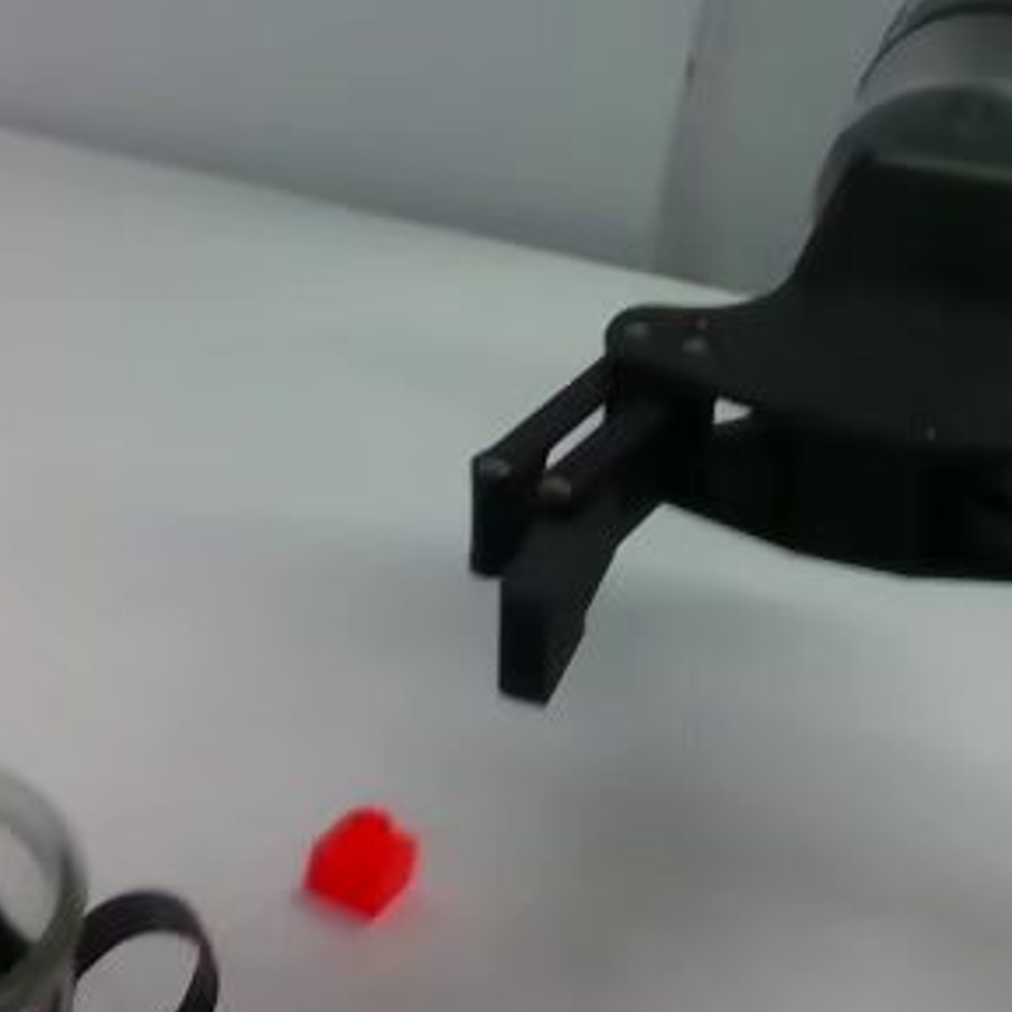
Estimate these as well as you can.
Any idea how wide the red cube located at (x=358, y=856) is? 1.9 centimeters.
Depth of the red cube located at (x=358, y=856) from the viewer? 40.5 centimeters.
